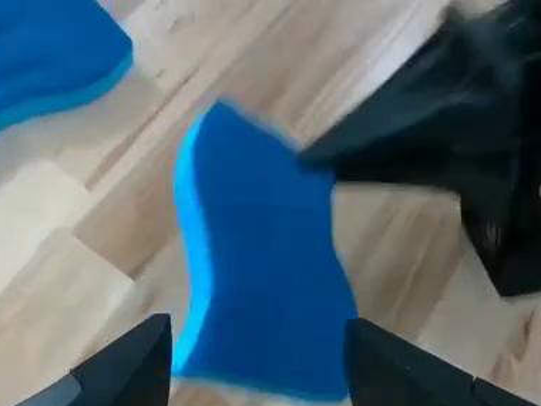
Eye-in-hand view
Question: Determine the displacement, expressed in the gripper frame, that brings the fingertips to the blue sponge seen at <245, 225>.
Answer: Left: 0.1 inches, up: 0.3 inches, forward: 2.8 inches.

